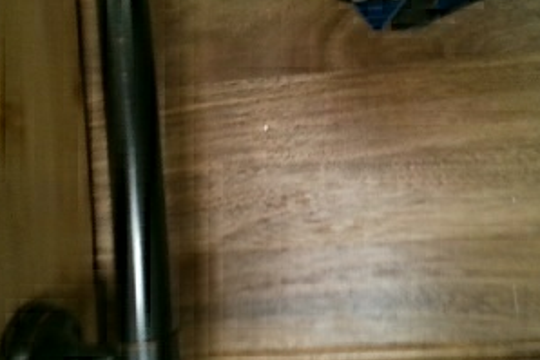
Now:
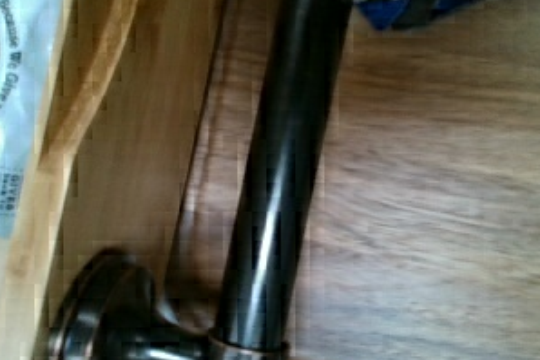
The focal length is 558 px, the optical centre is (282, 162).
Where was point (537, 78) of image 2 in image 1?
[190, 93]
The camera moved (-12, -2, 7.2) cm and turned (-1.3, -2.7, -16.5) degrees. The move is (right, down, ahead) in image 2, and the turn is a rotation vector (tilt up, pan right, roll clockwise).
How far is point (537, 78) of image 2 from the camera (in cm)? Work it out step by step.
In image 1: (190, 93)
Lens distortion: small
Corrected for the turn = (190, 93) rotated by (1.3, 2.7, 16.5) degrees = (241, 61)
Parallax in x = 241 - 537 = -296 px
Pixels from centre = 241 - 282 = -41 px
Depth = (focal length × move right - pixels from centre × move ahead) / parallax = (558 × (-12) - (-41) × 7.2) / (-296) = (-6696 - (-295.2)) / (-296) = -6400.8 / (-296) = 21.6 cm
